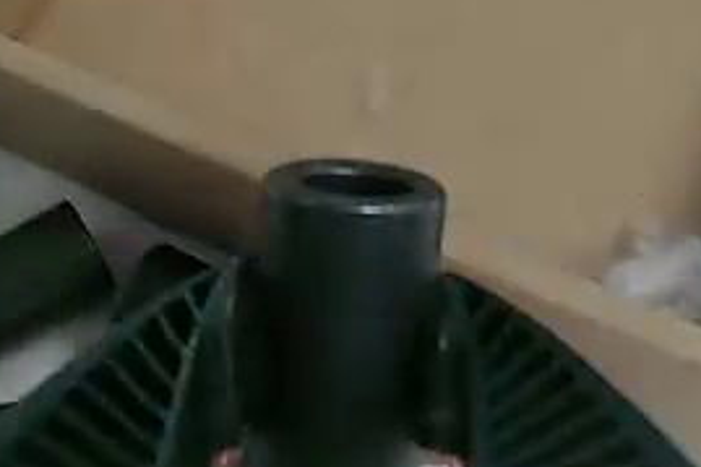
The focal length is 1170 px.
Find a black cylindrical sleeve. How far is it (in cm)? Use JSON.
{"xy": [345, 241], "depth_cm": 11.9}
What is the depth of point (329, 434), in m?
0.125
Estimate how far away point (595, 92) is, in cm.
23.7
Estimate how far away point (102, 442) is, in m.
0.100
